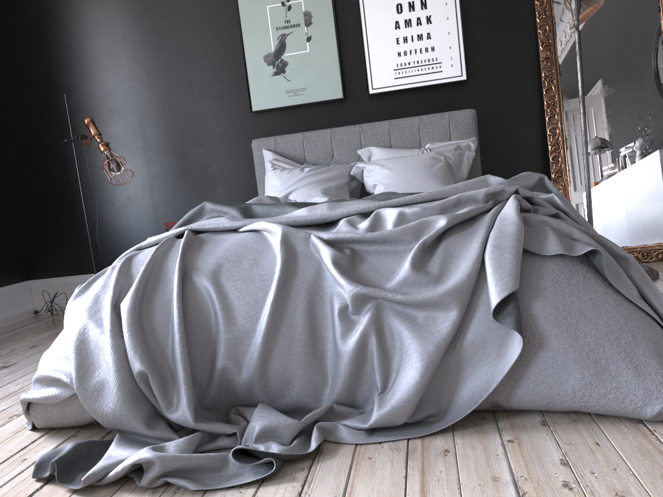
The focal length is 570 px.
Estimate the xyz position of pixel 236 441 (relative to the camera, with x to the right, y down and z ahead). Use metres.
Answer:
(-0.31, 0.59, 1.86)

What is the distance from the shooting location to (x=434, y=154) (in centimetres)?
401

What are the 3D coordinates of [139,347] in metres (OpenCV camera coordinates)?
(-0.65, 0.30, 1.95)

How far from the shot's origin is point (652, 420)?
171cm

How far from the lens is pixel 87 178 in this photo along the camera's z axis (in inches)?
200

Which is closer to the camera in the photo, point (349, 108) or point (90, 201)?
point (349, 108)

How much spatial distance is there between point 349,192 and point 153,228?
72.3 inches

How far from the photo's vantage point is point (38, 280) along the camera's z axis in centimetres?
528

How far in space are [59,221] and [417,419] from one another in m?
4.39

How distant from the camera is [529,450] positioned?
163 centimetres

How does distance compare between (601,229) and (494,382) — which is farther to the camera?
(601,229)

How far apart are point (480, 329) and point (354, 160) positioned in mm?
2879

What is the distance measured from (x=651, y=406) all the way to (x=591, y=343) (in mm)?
232

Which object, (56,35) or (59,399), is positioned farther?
(56,35)

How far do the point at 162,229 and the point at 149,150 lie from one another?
69 cm

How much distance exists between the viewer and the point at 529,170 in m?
4.50

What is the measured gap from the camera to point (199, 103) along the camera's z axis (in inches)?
190

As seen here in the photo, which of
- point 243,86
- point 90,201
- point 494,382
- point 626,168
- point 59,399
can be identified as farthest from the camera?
point 90,201

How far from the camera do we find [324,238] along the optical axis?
2.11 metres

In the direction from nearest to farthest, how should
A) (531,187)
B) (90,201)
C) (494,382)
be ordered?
(494,382) → (531,187) → (90,201)

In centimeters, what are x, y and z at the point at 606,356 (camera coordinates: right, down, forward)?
(83, 29, 174)

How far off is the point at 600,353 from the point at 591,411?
0.18 meters

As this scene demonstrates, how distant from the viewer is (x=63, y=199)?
16.9 feet
